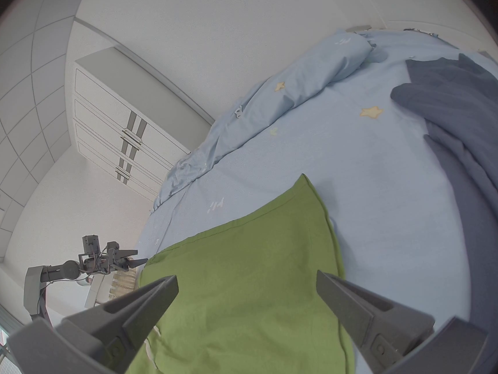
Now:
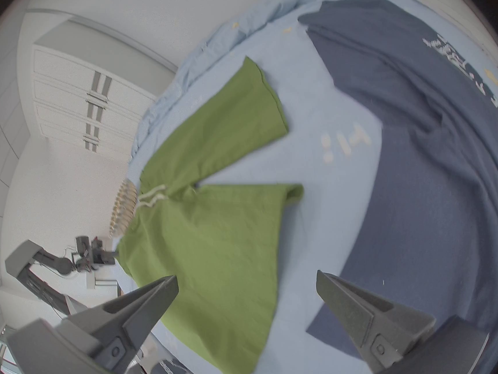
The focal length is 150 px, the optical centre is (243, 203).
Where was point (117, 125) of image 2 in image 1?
[149, 167]
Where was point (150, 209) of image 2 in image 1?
hidden
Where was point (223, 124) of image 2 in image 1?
[238, 338]
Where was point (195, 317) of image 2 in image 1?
out of view
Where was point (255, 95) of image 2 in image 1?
[312, 332]
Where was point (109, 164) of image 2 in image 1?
[137, 199]
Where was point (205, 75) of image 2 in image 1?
[235, 155]
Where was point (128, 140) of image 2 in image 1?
[158, 183]
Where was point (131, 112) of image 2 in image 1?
[164, 159]
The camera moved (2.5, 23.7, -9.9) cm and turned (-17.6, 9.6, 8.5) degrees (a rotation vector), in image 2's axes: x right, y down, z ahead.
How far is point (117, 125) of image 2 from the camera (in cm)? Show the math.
Same point in image 1: (149, 167)
Lens distortion: too large to triangulate
Estimated depth ≈ 126.0 cm
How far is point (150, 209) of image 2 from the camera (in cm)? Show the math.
Same point in image 1: hidden, so can't triangulate
Estimated depth ≈ 33.9 cm
